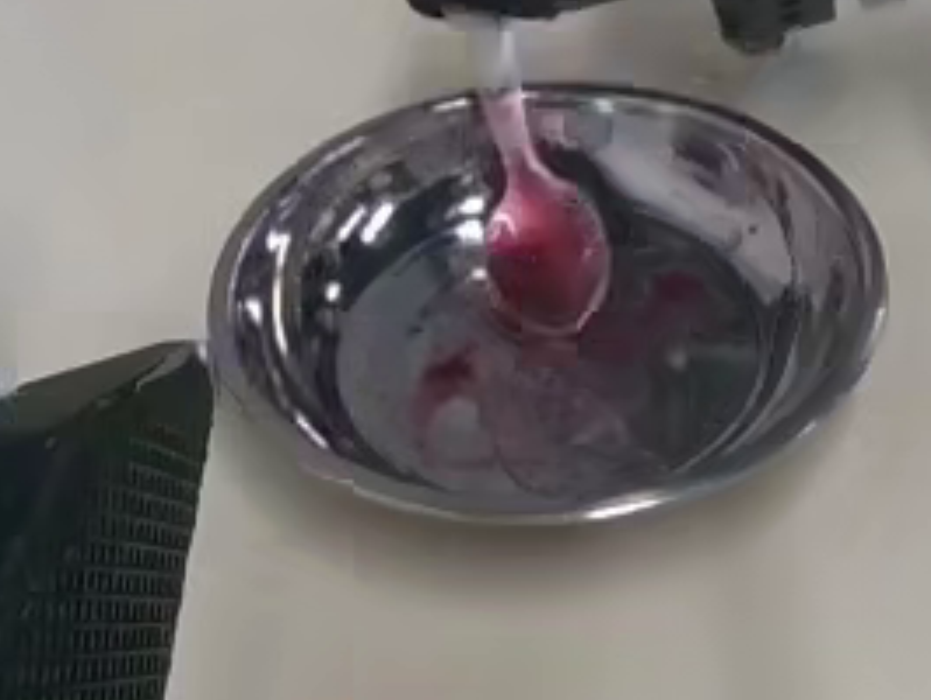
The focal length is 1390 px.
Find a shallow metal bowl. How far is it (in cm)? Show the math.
Location: (362, 344)
Opposite edges: (215, 302), (883, 302)
Span in the image = 883 − 215 = 668 px
Actual span ≈ 13.5 cm
Depth = focal length × actual span / span in the image = 1390 × 13.5 / 668 = 28.1 cm
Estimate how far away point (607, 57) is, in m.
0.39
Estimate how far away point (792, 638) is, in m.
0.25
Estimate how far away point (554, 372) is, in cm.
29.7
